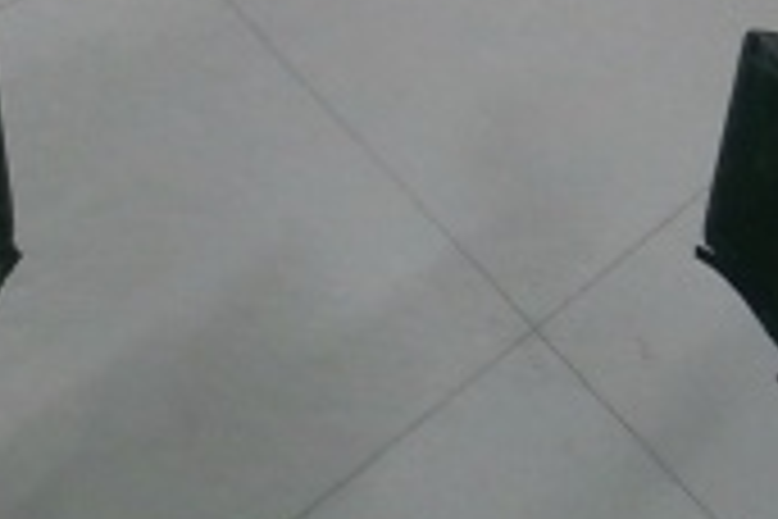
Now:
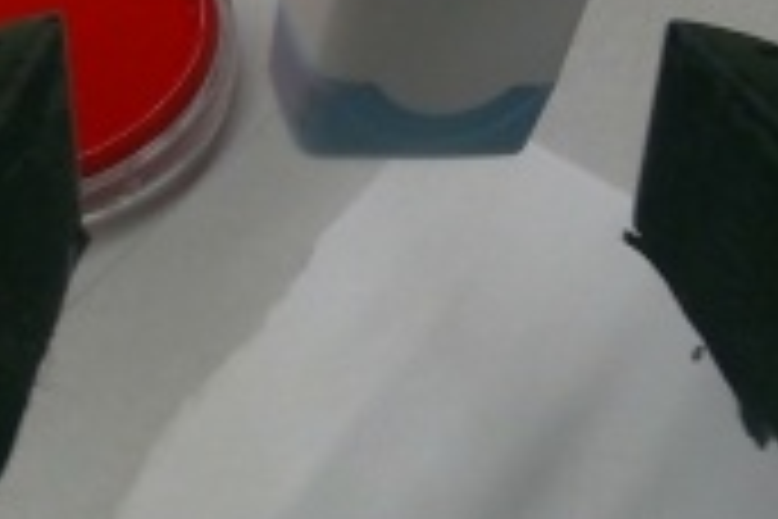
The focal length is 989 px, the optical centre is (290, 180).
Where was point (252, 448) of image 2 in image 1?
out of view
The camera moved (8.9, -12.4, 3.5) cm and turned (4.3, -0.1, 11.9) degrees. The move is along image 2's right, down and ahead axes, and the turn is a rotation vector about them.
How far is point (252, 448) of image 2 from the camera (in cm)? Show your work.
In image 1: out of view, so can't triangulate
Depth by eye ≈ 16.2 cm
